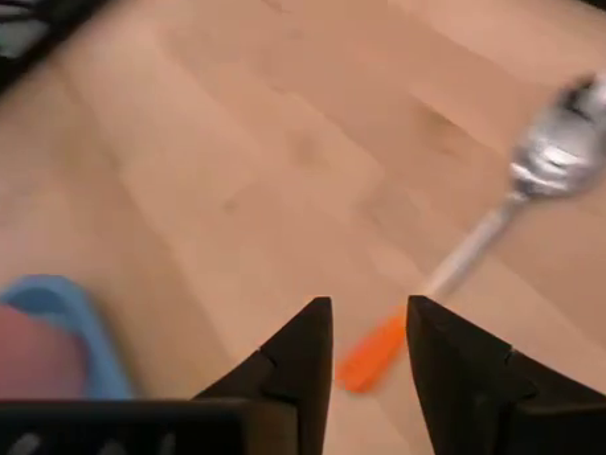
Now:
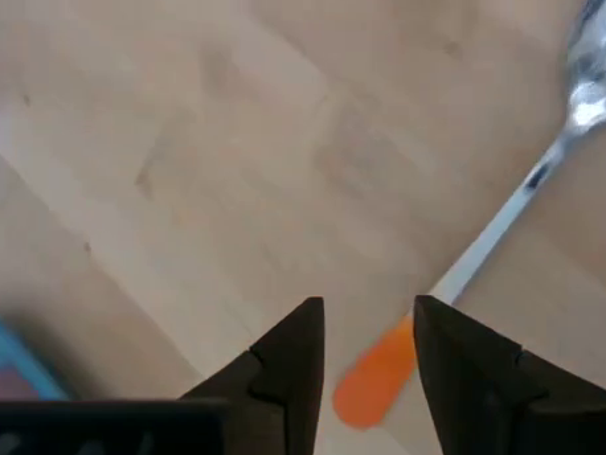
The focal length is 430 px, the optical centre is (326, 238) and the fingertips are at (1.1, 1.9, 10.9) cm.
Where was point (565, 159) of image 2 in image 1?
[516, 214]
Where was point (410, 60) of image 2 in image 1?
[423, 155]
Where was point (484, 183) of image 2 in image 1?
[464, 227]
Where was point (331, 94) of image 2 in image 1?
[375, 168]
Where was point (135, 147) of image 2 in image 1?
[230, 185]
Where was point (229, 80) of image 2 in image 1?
[309, 154]
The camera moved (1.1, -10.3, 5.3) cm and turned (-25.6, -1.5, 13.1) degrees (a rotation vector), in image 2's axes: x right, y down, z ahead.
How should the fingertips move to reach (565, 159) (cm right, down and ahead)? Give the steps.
Match in image 1: (516, 214)
Lens distortion: small
With the camera's turn undone = (516, 214) rotated by (25.6, 1.5, -13.1) degrees = (526, -54)
Parallax in y = -54 − 159 = -213 px
Pixels from centre = -54 − 238 = -292 px
Depth = (focal length × move down − pixels from centre × move ahead) / parallax = (430 × (-10.3) − (-292) × 5.3) / (-213) = (-4429 − (-1547.6)) / (-213) = -2881.4 / (-213) = 13.5 cm
Right of the camera = (x − centre x) × depth / focal length = (565 − 326) × 13.5 / 430 = 7.5 cm
Down from the camera = (y − centre y) × depth / focal length = (159 − 238) × 13.5 / 430 = -2.5 cm
From the fingertips = (right, down, depth) − fingertips = (7.5, -2.5, 13.5) − (1.1, 1.9, 10.9) = (6.4, -4.4, 2.6) cm
Between the fingers? no
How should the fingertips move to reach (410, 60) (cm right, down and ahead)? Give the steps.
Match in image 1: (423, 155)
Lens distortion: small
With the camera's turn undone = (423, 155) rotated by (25.6, 1.5, -13.1) degrees = (407, -109)
Parallax in y = -109 − 60 = -169 px
Pixels from centre = -109 − 238 = -347 px
Depth = (focal length × move down − pixels from centre × move ahead) / parallax = (430 × (-10.3) − (-347) × 5.3) / (-169) = (-4429 − (-1839.1)) / (-169) = -2589.9 / (-169) = 15.3 cm
Right of the camera = (x − centre x) × depth / focal length = (410 − 326) × 15.3 / 430 = 3.0 cm
Down from the camera = (y − centre y) × depth / focal length = (60 − 238) × 15.3 / 430 = -6.3 cm
From the fingertips = (right, down, depth) − fingertips = (3.0, -6.3, 15.3) − (1.1, 1.9, 10.9) = (1.9, -8.2, 4.4) cm
Between the fingers? no
